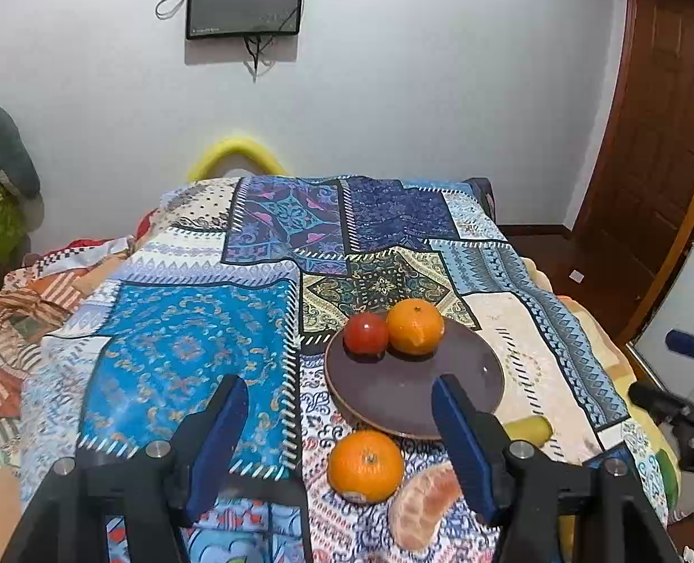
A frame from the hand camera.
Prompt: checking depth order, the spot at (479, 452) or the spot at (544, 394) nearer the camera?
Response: The spot at (479, 452)

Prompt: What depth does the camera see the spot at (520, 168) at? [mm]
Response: 1663 mm

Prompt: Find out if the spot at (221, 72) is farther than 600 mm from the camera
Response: Yep

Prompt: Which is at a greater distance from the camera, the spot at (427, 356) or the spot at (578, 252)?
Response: The spot at (578, 252)

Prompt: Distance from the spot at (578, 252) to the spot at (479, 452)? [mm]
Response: 2369 mm

